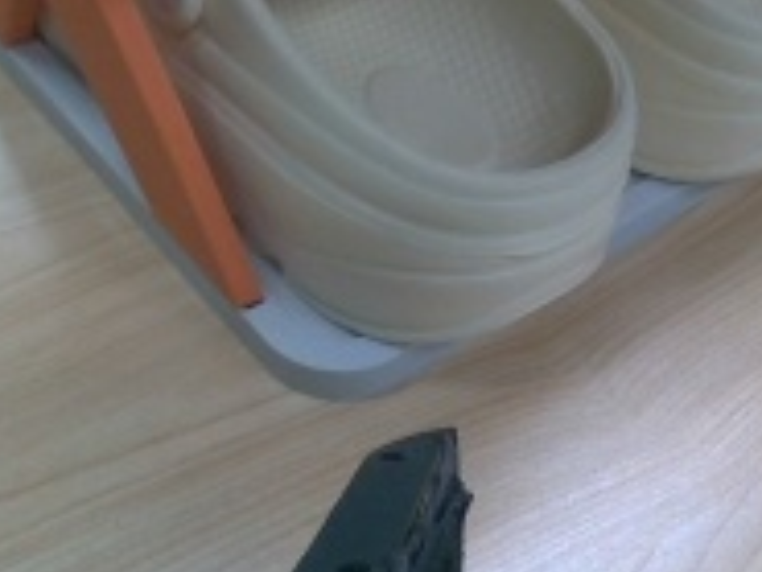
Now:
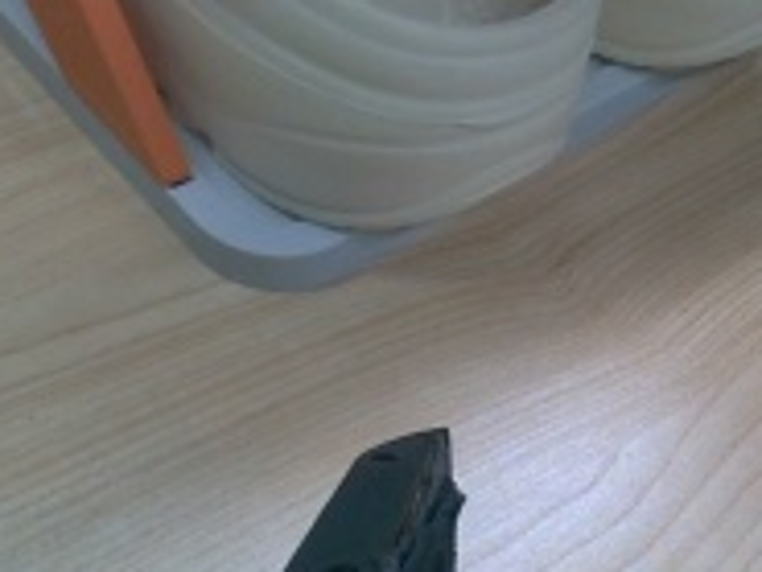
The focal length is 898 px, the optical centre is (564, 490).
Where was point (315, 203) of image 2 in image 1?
[374, 322]
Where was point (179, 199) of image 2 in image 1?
[251, 320]
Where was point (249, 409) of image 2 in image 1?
[312, 512]
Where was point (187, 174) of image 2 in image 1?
[259, 297]
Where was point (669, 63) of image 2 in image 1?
[701, 177]
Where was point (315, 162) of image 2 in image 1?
[374, 288]
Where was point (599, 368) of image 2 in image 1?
[636, 467]
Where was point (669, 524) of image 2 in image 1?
out of view
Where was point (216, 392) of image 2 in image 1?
[282, 497]
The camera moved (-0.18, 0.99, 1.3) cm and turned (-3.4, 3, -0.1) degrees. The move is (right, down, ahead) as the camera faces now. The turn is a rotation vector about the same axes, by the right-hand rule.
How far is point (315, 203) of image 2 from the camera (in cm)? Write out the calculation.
Same point in image 1: (374, 322)
Lens distortion: small
Corrected for the turn = (374, 322) rotated by (3.4, -3, 0.1) degrees = (322, 263)
Disparity in y = 263 - 203 = 60 px
Pixels from centre = 263 - 490 = -227 px
Depth = (focal length × move down - pixels from centre × move ahead) / disparity = (898 × 0.99 - (-227) × 1.3) / 60 = (889.02 - (-295.1)) / 60 = 1184.12 / 60 = 19.7 cm
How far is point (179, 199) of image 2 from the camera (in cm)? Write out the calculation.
Same point in image 1: (251, 320)
Lens distortion: small
Corrected for the turn = (251, 320) rotated by (3.4, -3, 0.1) degrees = (193, 259)
Disparity in y = 259 - 199 = 60 px
Pixels from centre = 259 - 490 = -231 px
Depth = (focal length × move down - pixels from centre × move ahead) / disparity = (898 × 0.99 - (-231) × 1.3) / 60 = (889.02 - (-300.3)) / 60 = 1189.32 / 60 = 19.8 cm
